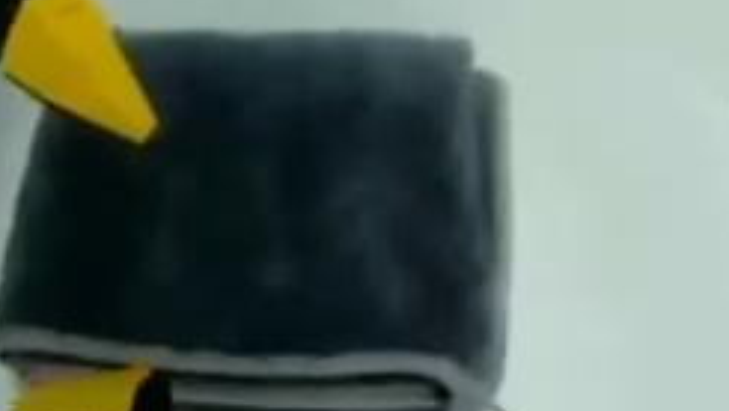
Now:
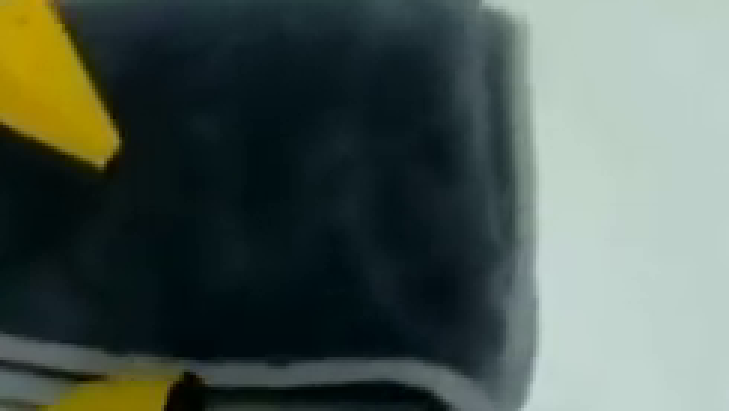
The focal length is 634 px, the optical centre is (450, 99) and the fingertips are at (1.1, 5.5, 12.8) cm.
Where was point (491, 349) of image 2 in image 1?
[479, 344]
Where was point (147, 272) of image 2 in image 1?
[199, 281]
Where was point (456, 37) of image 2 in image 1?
[451, 99]
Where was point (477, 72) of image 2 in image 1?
[469, 130]
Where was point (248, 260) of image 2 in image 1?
[284, 273]
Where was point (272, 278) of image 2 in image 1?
[302, 287]
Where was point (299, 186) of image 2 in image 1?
[324, 216]
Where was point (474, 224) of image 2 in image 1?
[466, 248]
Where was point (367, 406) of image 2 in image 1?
[385, 389]
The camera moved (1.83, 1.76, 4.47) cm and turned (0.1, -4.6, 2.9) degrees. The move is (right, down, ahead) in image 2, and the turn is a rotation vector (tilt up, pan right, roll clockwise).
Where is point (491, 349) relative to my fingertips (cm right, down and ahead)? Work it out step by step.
Same point in image 1: (479, 344)
Lens distortion: small
With the camera's turn undone = (479, 344) rotated by (-0.1, 4.6, -2.9) degrees = (543, 344)
Shift in x = 543 − 491 = 52 px
Pixels from centre = 543 − 450 = 93 px
Depth = (focal length × move right − pixels from centre × move ahead) ÷ shift = (634 × 1.83 − 93 × 4.47) ÷ 52 = (1160.22 − 415.71) ÷ 52 = 744.51 ÷ 52 = 14.3 cm
Right of the camera ≈ 1.0 cm
Down from the camera ≈ 6.0 cm
From the fingertips = (right, down, depth) − fingertips = (1.0, 6.0, 14.3) − (1.1, 5.5, 12.8) = (-0.1, 0.5, 1.5) cm
Would closing now pinch that exact spot? no
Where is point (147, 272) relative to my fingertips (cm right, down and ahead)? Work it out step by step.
Same point in image 1: (199, 281)
Lens distortion: too large to triangulate
Depth by eye ≈ 15.5 cm
Right of the camera ≈ -8.3 cm
Down from the camera ≈ 4.7 cm
From the fingertips = (right, down, depth) − fingertips = (-8.3, 4.7, 15.5) − (1.1, 5.5, 12.8) = (-9.4, -0.8, 2.7) cm
Would closing now pinch that exact spot? no
